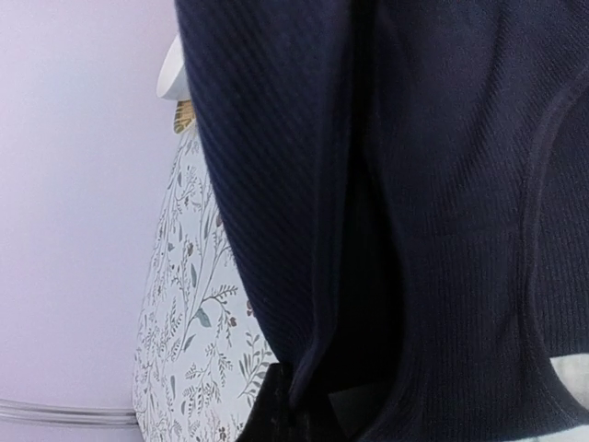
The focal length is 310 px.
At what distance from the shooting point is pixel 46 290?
393 mm

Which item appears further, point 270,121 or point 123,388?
point 123,388

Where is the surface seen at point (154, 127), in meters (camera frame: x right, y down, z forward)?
(-0.216, -0.139, 0.447)

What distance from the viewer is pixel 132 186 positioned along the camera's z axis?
0.45 metres

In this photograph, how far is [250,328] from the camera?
22.4 cm

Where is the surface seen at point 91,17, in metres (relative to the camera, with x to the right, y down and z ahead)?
(-0.301, -0.298, 0.340)

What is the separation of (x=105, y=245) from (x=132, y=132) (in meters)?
0.18

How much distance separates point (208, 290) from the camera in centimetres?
29.1

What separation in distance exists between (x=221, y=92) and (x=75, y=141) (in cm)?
45.0

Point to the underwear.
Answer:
(414,203)

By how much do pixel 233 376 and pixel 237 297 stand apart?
2.60 inches

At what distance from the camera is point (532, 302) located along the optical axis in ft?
0.28

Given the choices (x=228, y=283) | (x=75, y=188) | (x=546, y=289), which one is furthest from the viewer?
(x=75, y=188)

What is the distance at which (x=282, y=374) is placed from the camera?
8.3 cm

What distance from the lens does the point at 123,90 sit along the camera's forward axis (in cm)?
40.4

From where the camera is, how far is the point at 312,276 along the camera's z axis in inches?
3.20

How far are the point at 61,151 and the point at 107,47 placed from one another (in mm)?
170

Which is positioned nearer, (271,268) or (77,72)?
(271,268)
